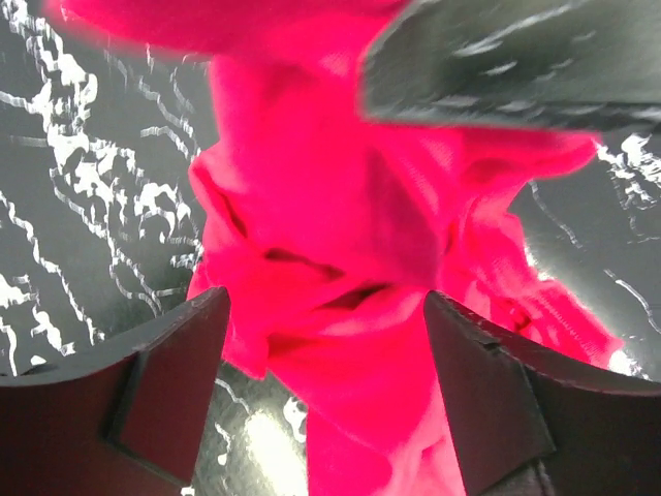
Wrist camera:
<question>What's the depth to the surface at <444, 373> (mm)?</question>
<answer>130 millimeters.</answer>
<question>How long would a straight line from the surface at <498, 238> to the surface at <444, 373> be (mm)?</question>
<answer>150 millimeters.</answer>
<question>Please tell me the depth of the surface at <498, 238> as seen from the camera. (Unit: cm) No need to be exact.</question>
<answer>25 centimeters.</answer>
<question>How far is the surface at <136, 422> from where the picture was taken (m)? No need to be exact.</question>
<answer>0.08 meters.</answer>
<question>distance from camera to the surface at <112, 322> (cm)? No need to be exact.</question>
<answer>29 centimeters.</answer>
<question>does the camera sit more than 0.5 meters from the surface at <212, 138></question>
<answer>No.</answer>
